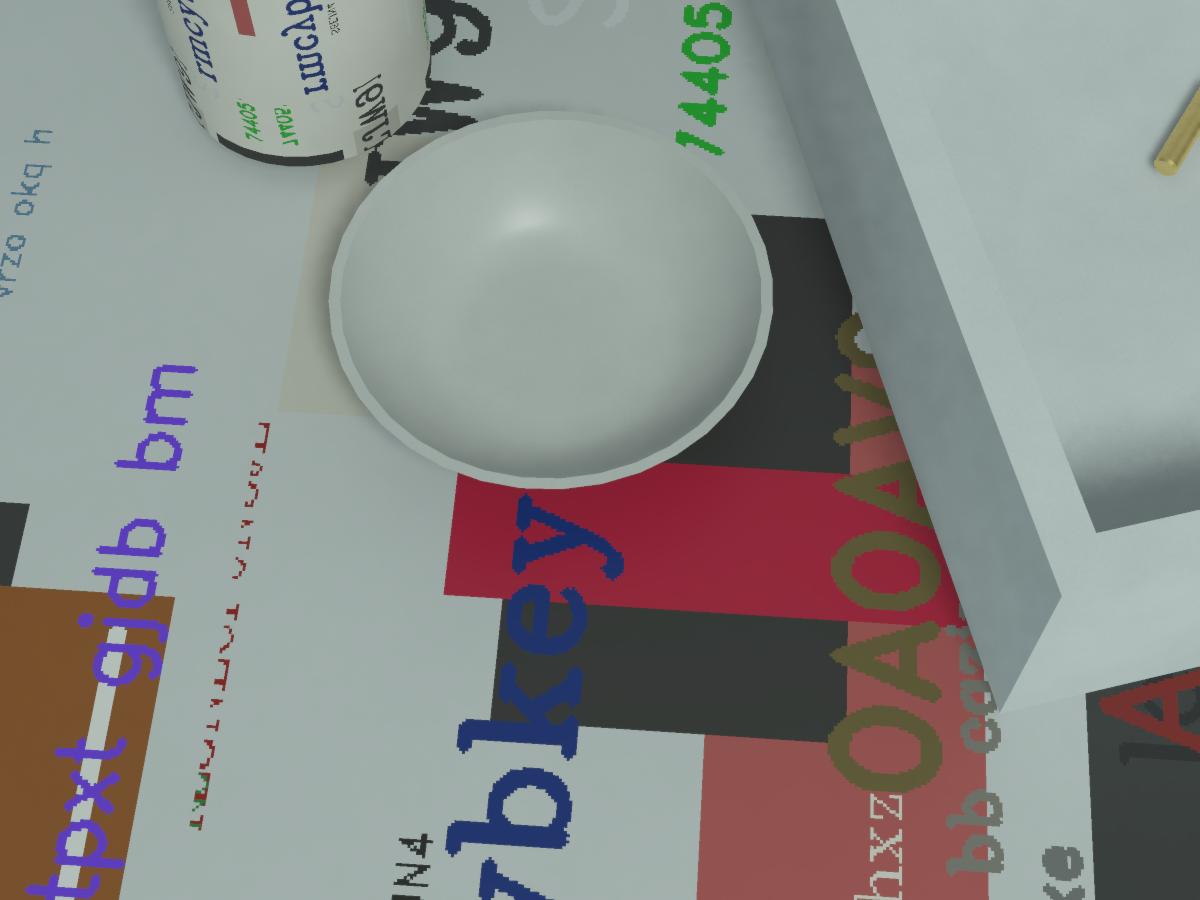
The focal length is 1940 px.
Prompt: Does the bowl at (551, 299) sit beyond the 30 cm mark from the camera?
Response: Yes.

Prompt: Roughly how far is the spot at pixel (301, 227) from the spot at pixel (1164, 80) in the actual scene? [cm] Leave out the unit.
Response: 25.7

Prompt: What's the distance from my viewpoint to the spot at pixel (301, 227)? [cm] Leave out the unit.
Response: 55.2

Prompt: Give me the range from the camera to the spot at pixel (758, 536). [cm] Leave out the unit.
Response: 50.7

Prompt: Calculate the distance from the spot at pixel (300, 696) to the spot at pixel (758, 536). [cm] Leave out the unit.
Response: 12.5

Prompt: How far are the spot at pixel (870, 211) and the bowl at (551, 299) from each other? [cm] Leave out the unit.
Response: 9.2

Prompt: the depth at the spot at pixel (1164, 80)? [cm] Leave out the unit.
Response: 57.1

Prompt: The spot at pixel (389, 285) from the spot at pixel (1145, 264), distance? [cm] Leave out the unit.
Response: 21.1

